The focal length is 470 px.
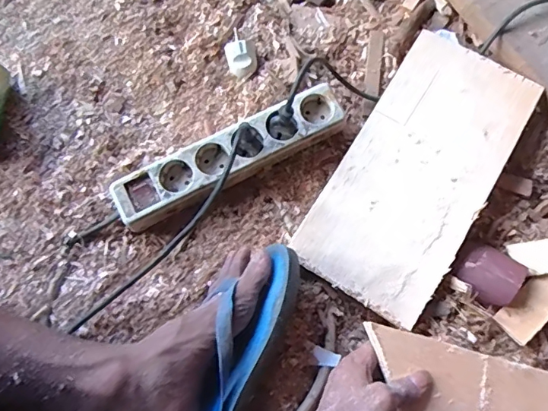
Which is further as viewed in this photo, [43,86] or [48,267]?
[43,86]

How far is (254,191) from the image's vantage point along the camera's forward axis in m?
0.569

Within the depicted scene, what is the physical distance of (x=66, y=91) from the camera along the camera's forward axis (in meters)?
0.602

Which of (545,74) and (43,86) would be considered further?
(43,86)

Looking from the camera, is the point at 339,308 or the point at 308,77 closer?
the point at 339,308

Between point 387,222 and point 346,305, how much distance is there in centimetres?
10.1

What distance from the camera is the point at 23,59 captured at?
620mm

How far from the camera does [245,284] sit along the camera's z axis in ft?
1.557

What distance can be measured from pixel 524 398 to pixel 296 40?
0.467 metres

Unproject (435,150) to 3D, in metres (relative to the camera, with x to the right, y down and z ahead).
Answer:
(0.185, -0.063, 0.540)

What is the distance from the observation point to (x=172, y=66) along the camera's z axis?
0.602 meters

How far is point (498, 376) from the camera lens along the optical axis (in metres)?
0.441

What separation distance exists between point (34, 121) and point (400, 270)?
0.476 meters

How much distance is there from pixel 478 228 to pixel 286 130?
0.248 m

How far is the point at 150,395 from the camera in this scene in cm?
43.6

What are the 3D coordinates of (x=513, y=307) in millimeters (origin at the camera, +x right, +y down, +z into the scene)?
(258, 109, 518)

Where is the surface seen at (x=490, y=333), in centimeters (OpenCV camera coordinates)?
(23.1, 13.7, 51.5)

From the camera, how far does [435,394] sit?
0.435 meters

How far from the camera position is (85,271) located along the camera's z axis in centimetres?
54.1

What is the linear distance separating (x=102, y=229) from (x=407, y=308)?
13.78 inches

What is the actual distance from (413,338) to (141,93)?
1.423 ft
